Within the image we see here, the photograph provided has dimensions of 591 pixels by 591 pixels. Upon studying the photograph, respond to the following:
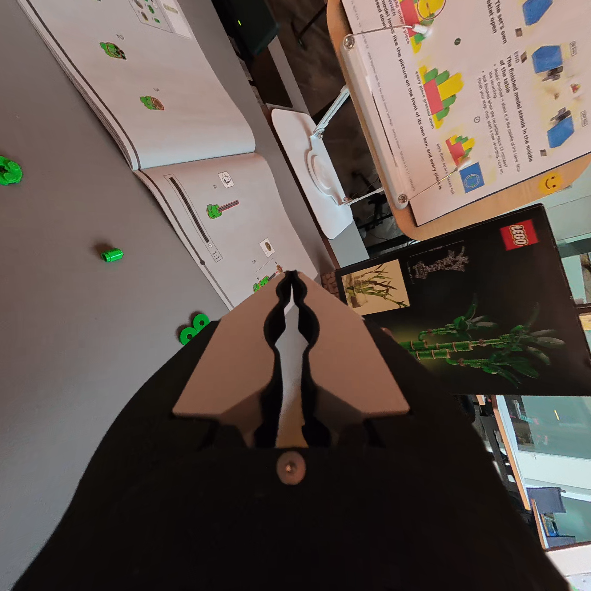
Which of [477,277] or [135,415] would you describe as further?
[477,277]

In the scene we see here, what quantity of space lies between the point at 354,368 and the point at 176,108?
29.4 centimetres

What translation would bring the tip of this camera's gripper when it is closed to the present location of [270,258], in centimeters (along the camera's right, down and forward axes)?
(-3.0, -3.4, 15.8)

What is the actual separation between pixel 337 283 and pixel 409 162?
18.8cm

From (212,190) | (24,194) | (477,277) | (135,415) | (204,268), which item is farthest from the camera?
(477,277)

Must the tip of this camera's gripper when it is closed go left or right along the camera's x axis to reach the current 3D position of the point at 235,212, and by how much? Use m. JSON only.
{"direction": "left", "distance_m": 0.066}

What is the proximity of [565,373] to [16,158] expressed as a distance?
0.472 meters

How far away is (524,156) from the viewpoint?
12.15 inches

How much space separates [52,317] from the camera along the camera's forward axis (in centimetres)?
14.8

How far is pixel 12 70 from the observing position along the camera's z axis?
158 millimetres

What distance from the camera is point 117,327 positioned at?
0.564 ft

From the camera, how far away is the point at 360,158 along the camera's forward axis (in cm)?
320.1

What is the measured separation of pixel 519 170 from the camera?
0.315 metres

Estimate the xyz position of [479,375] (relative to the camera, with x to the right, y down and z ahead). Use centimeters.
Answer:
(21.1, 9.2, 28.4)

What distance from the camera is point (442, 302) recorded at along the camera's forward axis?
29.9 centimetres

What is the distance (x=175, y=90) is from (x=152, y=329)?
239mm

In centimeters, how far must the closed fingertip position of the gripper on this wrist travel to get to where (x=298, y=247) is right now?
22.2

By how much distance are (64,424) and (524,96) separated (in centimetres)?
52.5

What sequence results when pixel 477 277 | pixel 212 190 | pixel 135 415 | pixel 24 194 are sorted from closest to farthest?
pixel 135 415
pixel 24 194
pixel 212 190
pixel 477 277

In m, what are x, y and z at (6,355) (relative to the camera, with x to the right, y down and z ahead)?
(-0.153, 0.032, 0.131)

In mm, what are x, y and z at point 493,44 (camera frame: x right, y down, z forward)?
(223, -283, 280)

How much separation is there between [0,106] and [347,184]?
110.04 inches

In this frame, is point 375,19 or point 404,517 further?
point 375,19

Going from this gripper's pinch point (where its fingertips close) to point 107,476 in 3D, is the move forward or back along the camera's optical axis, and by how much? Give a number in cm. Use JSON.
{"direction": "back", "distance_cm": 10.1}

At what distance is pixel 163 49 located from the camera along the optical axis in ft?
0.826

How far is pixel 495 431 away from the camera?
2003 mm
